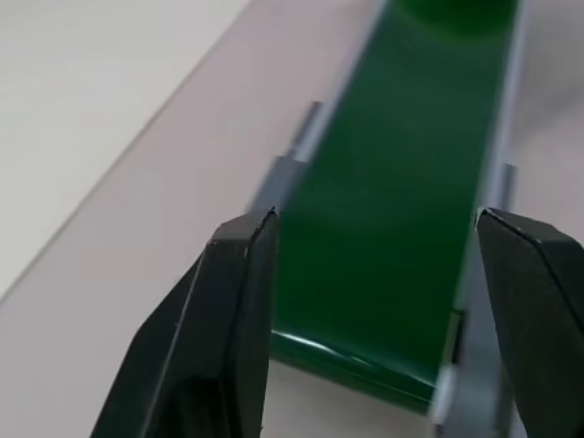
point (485,164) ↔ point (480,152) distance (millimeters) = 8
point (240,285) to point (503,310) dist (millimeters) = 48
distance point (261,265) to point (548,233) (millimeters) = 46
point (244,334) range from camera (millimeters) = 68
